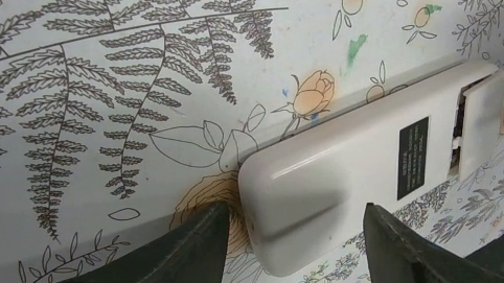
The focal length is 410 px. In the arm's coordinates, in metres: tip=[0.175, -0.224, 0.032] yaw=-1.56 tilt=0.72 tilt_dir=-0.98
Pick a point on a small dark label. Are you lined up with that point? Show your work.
Small dark label: pixel (413, 138)
Going straight down, the gripper lands at: (295, 212)
Offset right in the picture ≈ 0.056 m
Offset up in the picture ≈ 0.015 m
Picture right, in the arm's axes = (cos(yaw), sin(yaw)) = (cos(-1.56), sin(-1.56)) = (0.011, -1.000)
Picture up, in the arm's axes = (-sin(yaw), cos(yaw)) = (1.000, 0.011)
Move = offset right × picture right + offset up × picture up = 0.056 × (0.011, -1.000) + 0.015 × (1.000, 0.011) = (0.016, -0.056) m
Goal = tip + move = (0.175, -0.224) + (0.016, -0.056) = (0.191, -0.280) m
Distance to move = √(0.016² + (-0.056)²) = 0.058 m
Lined up (within 0.02 m)? 0.058 ≥ 0.02, so no
